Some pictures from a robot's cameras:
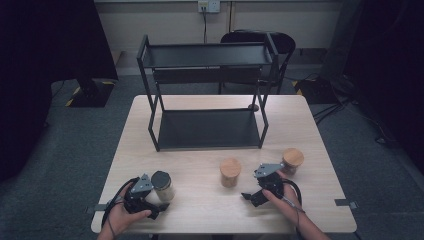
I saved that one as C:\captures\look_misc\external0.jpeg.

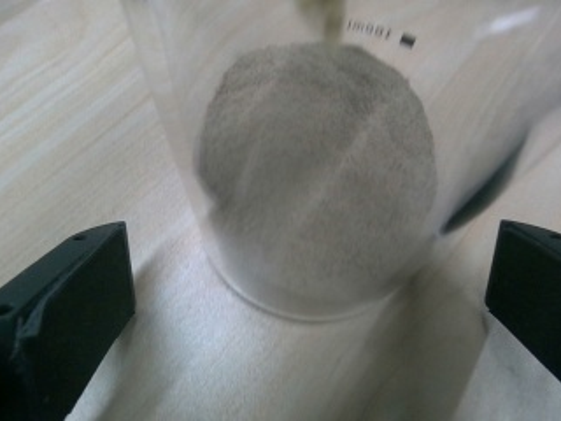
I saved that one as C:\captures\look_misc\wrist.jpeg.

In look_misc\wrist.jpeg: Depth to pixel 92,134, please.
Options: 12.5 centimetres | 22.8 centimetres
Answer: 12.5 centimetres
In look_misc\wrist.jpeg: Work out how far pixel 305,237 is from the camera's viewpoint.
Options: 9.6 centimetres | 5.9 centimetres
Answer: 9.6 centimetres
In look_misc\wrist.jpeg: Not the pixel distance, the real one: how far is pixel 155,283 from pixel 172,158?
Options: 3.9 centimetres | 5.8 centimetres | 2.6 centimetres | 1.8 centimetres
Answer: 3.9 centimetres
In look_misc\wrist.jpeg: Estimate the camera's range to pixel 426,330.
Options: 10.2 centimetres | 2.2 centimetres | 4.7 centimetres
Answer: 10.2 centimetres
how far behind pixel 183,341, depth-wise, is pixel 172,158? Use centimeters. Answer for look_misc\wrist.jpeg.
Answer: 2.0 centimetres
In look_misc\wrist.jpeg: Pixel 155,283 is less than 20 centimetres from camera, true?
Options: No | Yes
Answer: Yes
